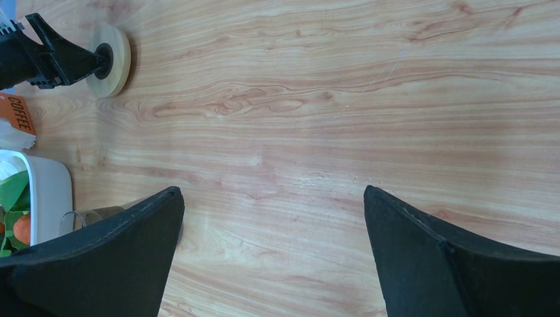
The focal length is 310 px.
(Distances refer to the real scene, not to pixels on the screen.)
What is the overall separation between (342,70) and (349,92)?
0.96 inches

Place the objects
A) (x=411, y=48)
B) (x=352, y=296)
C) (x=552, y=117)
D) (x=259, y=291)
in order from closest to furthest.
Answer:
(x=552, y=117) < (x=411, y=48) < (x=352, y=296) < (x=259, y=291)

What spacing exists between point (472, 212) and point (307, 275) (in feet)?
0.578

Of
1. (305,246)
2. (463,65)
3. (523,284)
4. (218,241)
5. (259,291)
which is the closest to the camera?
(523,284)

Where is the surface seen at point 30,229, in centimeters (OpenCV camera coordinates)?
(-45.1, 12.9, 53.6)

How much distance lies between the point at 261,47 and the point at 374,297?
1.001ft

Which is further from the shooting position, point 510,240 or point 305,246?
point 305,246

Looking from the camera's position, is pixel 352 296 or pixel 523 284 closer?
pixel 523 284

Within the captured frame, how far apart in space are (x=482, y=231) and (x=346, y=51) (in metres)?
0.210

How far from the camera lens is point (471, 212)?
0.263 metres

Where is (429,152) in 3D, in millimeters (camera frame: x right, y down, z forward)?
(136, -6, 280)

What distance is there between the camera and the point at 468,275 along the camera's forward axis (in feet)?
0.226

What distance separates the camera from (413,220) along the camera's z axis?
9.8 cm

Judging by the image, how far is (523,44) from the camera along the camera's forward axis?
0.246 m

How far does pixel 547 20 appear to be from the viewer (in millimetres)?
239

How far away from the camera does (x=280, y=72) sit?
14.13 inches

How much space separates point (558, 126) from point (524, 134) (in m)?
0.021

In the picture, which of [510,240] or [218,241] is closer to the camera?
[510,240]

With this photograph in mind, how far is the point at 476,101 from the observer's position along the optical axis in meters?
0.262

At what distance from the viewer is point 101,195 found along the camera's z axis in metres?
0.546

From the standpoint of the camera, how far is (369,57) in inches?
12.08

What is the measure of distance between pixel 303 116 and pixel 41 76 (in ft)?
1.308

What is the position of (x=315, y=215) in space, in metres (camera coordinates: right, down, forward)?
(0.039, 0.062, 0.335)
